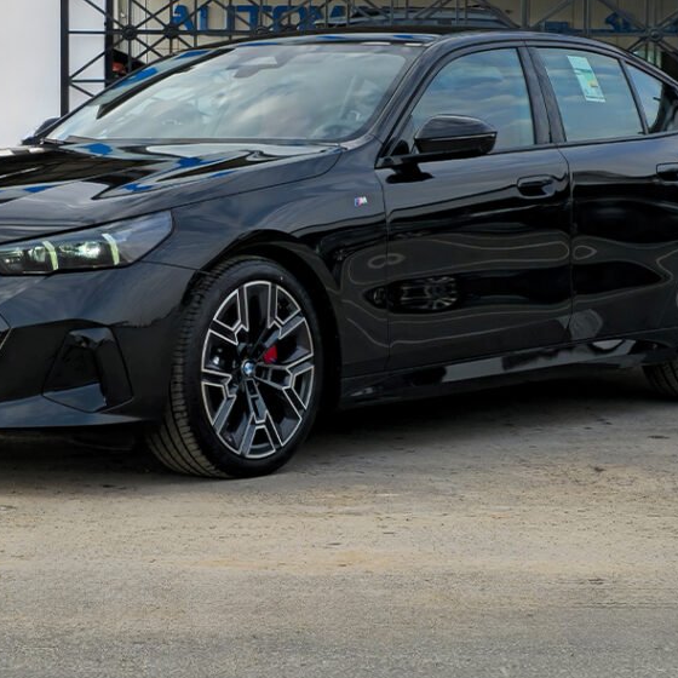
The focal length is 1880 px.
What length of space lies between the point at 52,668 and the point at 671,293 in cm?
407

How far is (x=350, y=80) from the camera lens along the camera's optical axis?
6714mm

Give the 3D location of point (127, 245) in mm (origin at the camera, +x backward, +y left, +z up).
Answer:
(-5557, 627, 278)

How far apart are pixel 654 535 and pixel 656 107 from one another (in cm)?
294

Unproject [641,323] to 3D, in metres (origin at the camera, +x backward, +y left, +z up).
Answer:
(-7.26, -1.16, 0.06)

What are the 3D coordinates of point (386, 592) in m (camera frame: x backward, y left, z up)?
(-4.49, -0.11, -0.60)

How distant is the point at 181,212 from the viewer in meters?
5.69

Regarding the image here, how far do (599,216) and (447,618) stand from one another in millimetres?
3087

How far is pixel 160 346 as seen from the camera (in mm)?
5568

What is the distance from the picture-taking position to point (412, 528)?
5.21 metres

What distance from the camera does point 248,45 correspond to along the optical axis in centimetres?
730

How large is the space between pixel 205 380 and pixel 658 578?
163 centimetres

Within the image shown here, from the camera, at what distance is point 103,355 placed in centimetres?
548

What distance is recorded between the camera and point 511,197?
6.72 metres

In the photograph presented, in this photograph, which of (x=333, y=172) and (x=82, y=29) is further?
(x=82, y=29)

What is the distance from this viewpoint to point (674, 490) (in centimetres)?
582

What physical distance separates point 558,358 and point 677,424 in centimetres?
57

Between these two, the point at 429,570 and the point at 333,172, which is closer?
the point at 429,570

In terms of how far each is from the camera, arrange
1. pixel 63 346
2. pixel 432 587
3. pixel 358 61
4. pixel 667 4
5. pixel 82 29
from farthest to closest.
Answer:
1. pixel 667 4
2. pixel 82 29
3. pixel 358 61
4. pixel 63 346
5. pixel 432 587

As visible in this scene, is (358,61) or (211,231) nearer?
(211,231)

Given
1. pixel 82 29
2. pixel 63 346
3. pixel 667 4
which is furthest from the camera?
pixel 667 4

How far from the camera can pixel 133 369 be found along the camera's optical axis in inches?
218

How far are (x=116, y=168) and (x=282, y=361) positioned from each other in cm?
83
